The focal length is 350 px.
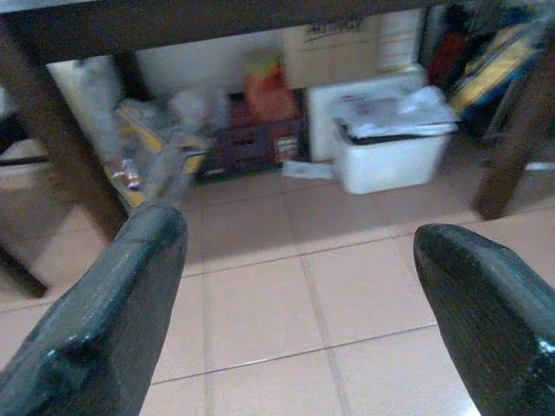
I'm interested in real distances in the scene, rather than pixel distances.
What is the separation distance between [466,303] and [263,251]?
0.943m

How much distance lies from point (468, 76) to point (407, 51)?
0.665 ft

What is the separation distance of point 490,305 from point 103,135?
47.80 inches

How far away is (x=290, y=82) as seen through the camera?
108.5 cm

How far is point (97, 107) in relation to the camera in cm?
102.4

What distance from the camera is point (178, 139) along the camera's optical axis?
1062mm

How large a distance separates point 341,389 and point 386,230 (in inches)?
18.31

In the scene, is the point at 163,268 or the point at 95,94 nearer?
the point at 163,268

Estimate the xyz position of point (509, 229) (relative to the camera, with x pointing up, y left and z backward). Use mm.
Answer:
(-60, -653, -996)

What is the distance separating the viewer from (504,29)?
959 mm

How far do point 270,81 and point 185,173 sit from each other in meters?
0.393

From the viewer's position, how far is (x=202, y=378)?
786 mm

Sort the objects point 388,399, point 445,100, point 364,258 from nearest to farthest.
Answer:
point 388,399
point 364,258
point 445,100

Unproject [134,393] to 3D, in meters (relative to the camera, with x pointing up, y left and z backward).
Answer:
(-0.037, 0.028, -0.069)

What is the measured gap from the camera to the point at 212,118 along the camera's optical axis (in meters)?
1.198

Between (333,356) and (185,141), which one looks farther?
(185,141)

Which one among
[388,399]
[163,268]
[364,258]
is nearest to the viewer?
[163,268]

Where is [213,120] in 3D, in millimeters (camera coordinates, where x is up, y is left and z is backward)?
(297, 224, -1198)

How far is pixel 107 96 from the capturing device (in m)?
1.005

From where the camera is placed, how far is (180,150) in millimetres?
1025

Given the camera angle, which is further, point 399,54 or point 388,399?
point 399,54

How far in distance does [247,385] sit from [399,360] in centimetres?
33.9

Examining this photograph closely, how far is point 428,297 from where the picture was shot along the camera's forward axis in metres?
0.096
